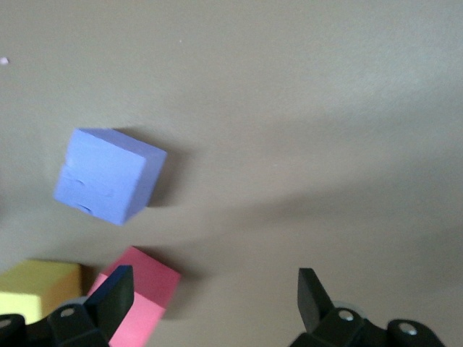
In the camera view, does sliding the purple block at (108,176) away from the yellow block at (36,285) mean moving it right or left?

right

If this image were rotated 180 degrees, on which side of the purple block at (108,176) would the yellow block at (36,285) be, right or left?

right

